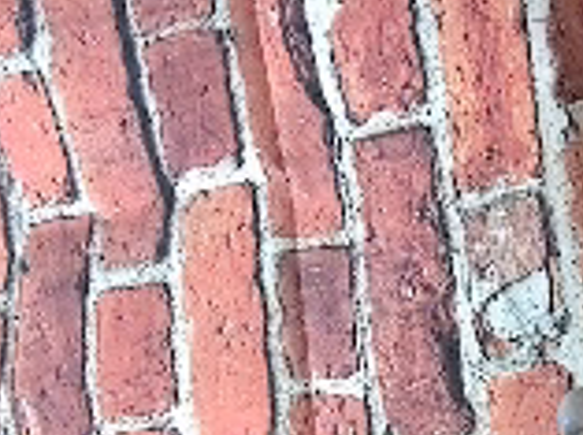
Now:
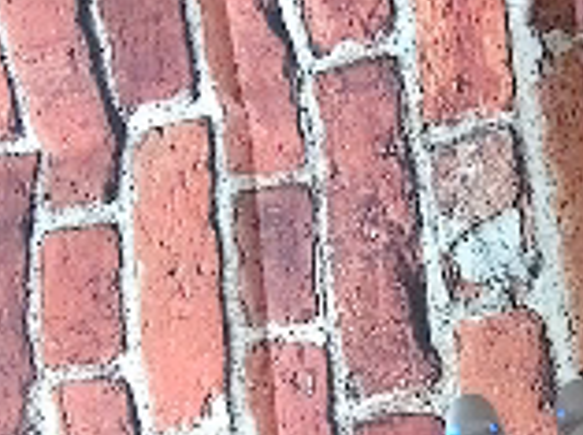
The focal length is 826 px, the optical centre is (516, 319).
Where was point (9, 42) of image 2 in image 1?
[64, 113]
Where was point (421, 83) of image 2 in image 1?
[453, 152]
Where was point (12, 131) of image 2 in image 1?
[68, 196]
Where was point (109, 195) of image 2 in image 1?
[159, 255]
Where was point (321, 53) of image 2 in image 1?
[358, 123]
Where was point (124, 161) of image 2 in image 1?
[172, 224]
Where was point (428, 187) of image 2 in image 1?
[461, 250]
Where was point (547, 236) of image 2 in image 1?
[574, 295]
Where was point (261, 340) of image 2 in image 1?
[304, 393]
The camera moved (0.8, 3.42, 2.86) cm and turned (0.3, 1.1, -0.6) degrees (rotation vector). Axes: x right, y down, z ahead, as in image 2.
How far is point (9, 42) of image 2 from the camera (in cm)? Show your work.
In image 1: (64, 113)
Lens distortion: small, but non-square pixels can throw off triangulation
Depth ≈ 54.1 cm
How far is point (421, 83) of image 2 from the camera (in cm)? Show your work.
In image 1: (453, 152)
Lens distortion: small, but non-square pixels can throw off triangulation
Depth ≈ 49.5 cm
